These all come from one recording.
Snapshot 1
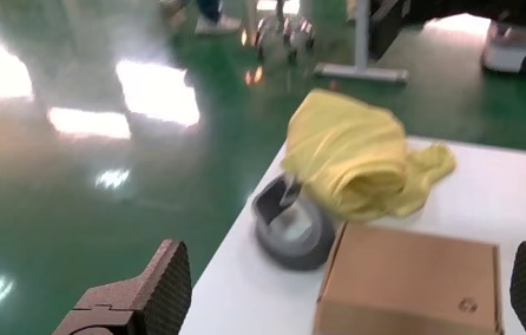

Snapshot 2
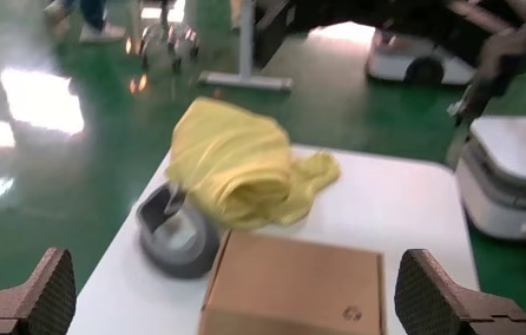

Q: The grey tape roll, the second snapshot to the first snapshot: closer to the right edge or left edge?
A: right edge
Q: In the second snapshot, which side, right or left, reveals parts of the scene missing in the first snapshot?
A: right
